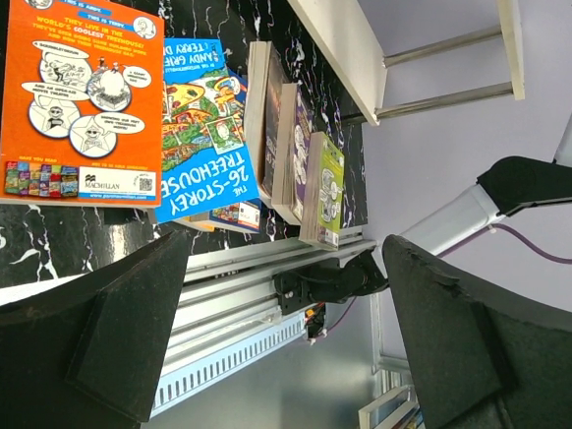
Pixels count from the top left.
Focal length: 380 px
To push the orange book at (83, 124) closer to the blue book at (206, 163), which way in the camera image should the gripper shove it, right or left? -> Right
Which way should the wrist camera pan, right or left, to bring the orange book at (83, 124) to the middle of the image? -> Left
